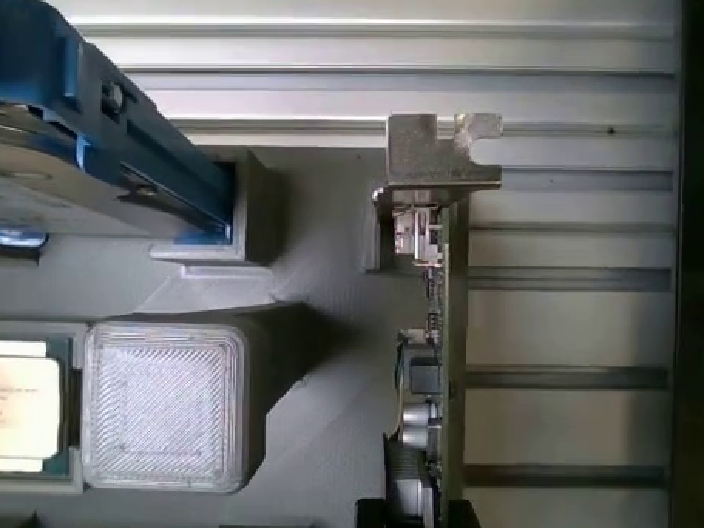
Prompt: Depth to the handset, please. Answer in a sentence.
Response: This photo doesn't show any handset.

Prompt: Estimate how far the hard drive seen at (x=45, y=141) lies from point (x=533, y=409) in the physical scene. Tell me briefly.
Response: Estimated: 198 mm.

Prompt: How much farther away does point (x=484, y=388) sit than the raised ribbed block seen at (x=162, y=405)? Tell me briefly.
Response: About 143 mm further away.

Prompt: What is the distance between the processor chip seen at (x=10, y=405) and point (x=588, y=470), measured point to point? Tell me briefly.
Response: ~225 mm

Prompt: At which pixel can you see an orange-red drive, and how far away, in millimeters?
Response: This photo doesn't show any orange-red drive.

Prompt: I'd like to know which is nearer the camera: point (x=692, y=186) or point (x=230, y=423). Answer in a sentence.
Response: Point (x=230, y=423) is the nearer one.

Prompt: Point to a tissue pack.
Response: The camera can't see the tissue pack from here.

